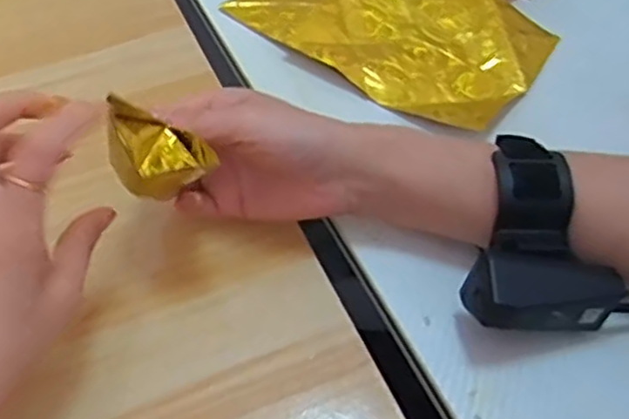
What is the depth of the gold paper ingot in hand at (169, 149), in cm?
33.9
